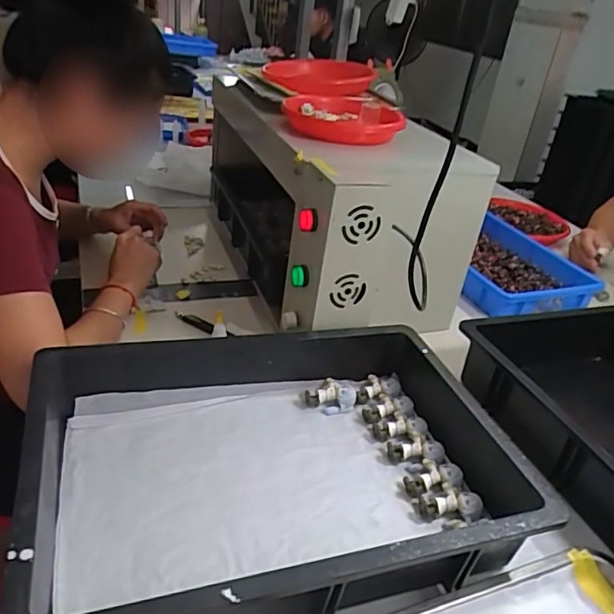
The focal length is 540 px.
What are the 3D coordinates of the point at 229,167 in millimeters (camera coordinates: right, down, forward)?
(-172, -312, 1214)

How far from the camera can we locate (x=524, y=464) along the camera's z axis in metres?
0.530

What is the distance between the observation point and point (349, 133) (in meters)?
0.760

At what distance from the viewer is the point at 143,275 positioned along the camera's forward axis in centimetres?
81.8

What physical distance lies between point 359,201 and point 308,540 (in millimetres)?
363

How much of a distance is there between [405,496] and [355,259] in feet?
0.902

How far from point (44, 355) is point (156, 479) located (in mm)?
173

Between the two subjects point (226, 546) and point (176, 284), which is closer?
point (226, 546)

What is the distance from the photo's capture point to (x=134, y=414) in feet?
2.044

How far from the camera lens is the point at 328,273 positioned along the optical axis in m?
0.665

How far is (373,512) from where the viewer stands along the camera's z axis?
557mm

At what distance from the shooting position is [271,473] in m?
0.583

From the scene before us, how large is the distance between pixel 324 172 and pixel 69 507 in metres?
0.443

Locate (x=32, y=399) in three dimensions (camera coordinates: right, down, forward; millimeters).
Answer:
(-263, 89, 520)

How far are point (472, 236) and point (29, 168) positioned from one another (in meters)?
0.668

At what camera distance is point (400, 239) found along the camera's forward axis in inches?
26.43

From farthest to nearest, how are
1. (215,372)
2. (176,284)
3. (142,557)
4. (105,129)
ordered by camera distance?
1. (176,284)
2. (105,129)
3. (215,372)
4. (142,557)

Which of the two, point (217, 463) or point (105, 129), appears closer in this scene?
point (217, 463)

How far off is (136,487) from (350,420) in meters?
0.265

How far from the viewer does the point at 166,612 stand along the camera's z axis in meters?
0.364

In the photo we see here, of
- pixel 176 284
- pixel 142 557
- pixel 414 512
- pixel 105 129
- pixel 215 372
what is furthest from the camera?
pixel 176 284

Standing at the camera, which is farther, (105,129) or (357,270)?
(105,129)

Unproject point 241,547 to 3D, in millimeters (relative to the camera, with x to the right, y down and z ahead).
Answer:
(-61, 224, 507)
